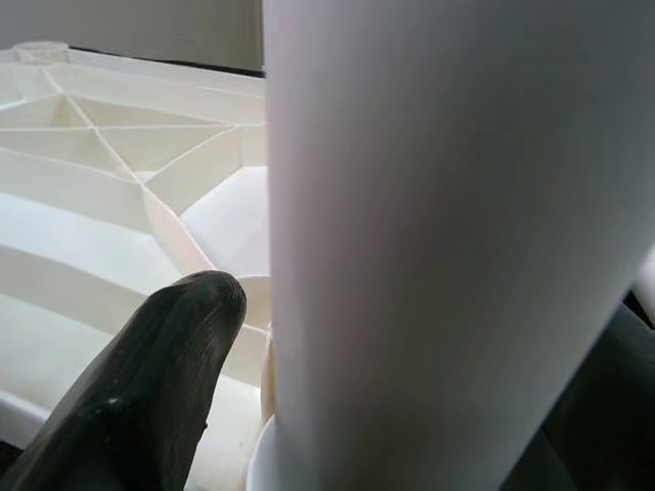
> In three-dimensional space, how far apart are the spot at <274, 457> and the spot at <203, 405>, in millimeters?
roughly 20 mm
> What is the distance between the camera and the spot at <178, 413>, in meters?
Roughly 0.061 m.
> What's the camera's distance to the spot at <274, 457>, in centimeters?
Close to 7.9 cm.
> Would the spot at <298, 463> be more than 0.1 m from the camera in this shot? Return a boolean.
false
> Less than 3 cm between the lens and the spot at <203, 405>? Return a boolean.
false
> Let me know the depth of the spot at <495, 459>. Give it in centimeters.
Estimated at 6.4 cm.
